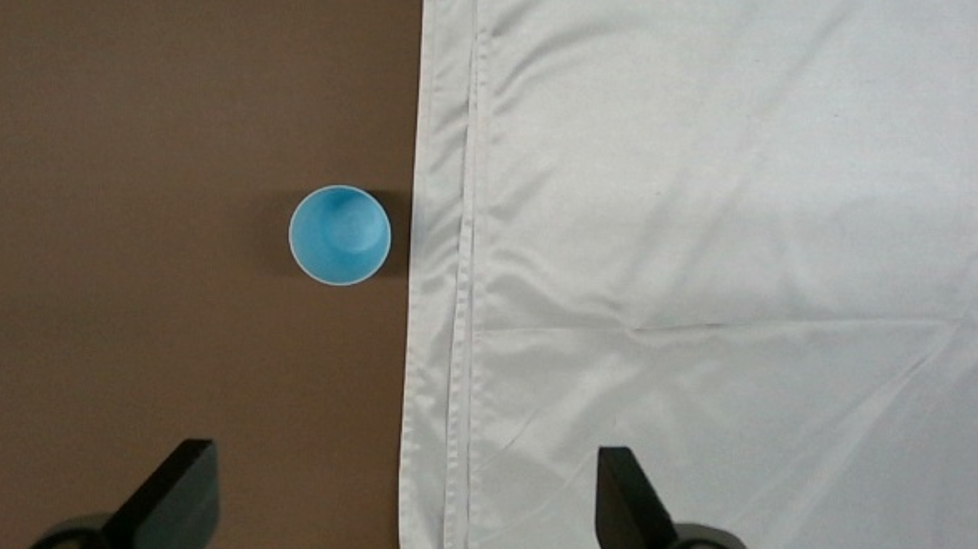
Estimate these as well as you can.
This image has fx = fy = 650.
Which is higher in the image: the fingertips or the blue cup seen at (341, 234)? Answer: the blue cup seen at (341, 234)
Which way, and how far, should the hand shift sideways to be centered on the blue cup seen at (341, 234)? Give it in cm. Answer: left: 8.5 centimeters
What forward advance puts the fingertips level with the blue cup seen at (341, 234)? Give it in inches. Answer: approximately 16.1 inches
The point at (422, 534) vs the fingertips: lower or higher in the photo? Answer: lower
